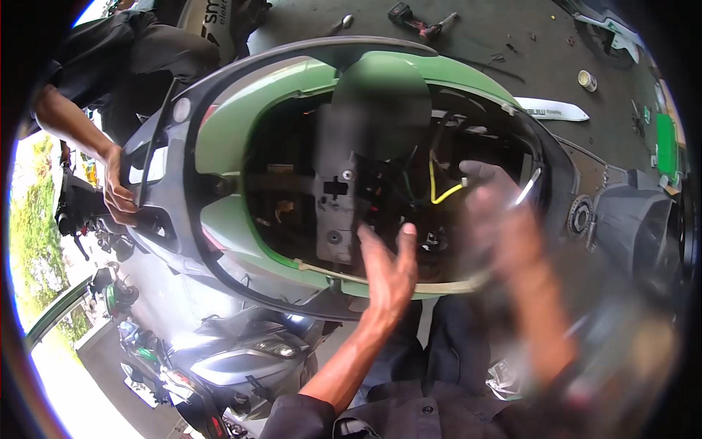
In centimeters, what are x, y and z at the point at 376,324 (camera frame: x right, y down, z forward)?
(2.9, 12.3, 26.8)

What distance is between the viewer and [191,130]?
0.194m

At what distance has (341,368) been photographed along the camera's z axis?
0.265 metres

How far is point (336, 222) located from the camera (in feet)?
0.980

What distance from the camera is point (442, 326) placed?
0.553 meters

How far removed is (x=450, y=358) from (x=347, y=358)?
1.003ft

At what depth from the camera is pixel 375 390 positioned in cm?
37.7

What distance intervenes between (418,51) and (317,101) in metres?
0.148

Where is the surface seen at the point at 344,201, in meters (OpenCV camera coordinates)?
(-0.012, -0.035, 0.286)

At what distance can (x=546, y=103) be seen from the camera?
67.4cm

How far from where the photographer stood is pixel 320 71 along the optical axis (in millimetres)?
244

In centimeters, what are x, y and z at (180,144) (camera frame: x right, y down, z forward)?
(-20.8, -10.1, 19.5)

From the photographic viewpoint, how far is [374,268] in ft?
0.901

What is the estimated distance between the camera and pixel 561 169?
1.052 feet
